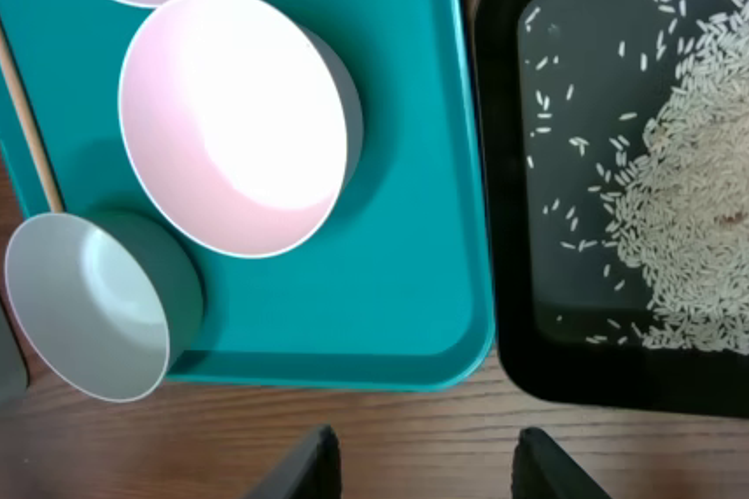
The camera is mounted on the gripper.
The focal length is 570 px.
1. For alignment with the white bowl seen at [240, 112], what lateral step should the arm take (inches)? Positive means right.
-3.8
2. From the wrist cam's point of view, where is the wooden stick relative to the gripper's aim, horizontally and vertically (inches)? Positive means right and down.
-10.1, -1.5
3. remaining fingertip advance to the white bowl seen at [240, 112] (inches)?
8.9
4. Along the hand's up/down axis, how far is the white bowl seen at [240, 112] from the gripper's pointing line (inches)? Use signs: + is down.
-0.5
5. What's the z-distance of the wooden stick from the camera (inches)?
13.4
